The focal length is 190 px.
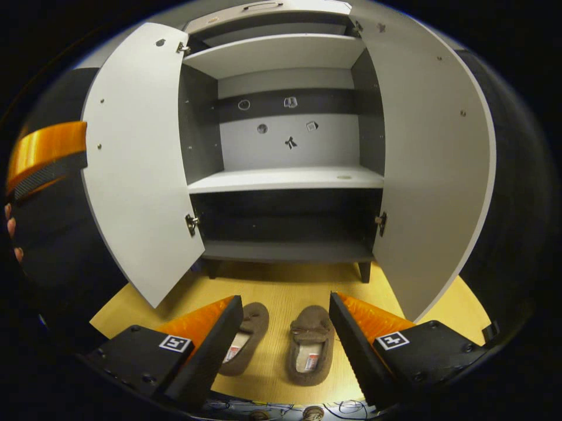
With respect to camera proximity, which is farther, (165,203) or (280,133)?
(280,133)

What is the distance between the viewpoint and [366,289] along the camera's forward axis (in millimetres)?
414

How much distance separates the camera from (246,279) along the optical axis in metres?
0.505

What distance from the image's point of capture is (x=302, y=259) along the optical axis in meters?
0.410

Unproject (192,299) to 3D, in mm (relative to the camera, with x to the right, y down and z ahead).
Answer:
(-244, 277, 416)

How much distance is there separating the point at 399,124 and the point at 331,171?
0.243 m

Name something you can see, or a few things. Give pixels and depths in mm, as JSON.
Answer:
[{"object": "floor", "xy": [281, 283], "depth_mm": 480}, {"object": "shoe cabinet", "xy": [287, 178], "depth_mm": 410}]

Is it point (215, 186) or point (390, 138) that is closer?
point (390, 138)

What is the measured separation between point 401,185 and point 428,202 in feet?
0.272

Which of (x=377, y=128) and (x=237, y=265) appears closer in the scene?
(x=377, y=128)

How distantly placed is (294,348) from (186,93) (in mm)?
712

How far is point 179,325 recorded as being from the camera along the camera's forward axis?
0.083 meters

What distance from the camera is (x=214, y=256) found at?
44.0 cm

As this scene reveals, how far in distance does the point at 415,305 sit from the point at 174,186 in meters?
0.524

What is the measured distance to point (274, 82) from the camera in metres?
0.507

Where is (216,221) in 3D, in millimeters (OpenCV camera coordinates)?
(-204, 38, 567)

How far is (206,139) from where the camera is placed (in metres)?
0.513

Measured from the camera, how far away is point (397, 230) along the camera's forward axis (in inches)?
11.55
